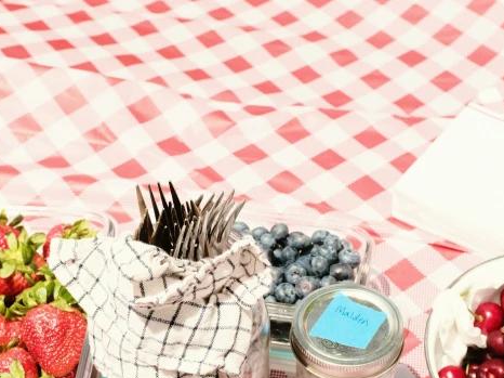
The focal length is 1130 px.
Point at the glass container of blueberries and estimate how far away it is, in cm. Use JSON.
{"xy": [304, 262], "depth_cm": 89.1}
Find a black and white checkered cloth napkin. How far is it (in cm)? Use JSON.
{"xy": [163, 312], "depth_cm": 69.5}
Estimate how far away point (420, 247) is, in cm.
102.5
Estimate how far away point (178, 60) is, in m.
1.237
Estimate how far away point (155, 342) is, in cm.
70.0
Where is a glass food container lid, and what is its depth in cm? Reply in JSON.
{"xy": [347, 333], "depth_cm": 77.4}
